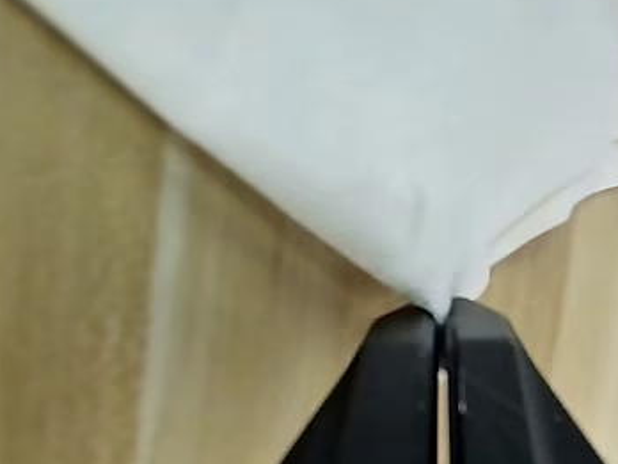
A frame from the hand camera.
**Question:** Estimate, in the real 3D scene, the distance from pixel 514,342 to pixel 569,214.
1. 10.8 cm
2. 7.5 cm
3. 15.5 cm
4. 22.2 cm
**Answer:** 2

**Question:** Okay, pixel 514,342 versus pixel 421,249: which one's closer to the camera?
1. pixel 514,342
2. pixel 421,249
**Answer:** 1

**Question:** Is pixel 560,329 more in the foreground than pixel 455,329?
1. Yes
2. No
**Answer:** 2

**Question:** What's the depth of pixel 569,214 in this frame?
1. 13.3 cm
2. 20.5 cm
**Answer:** 1

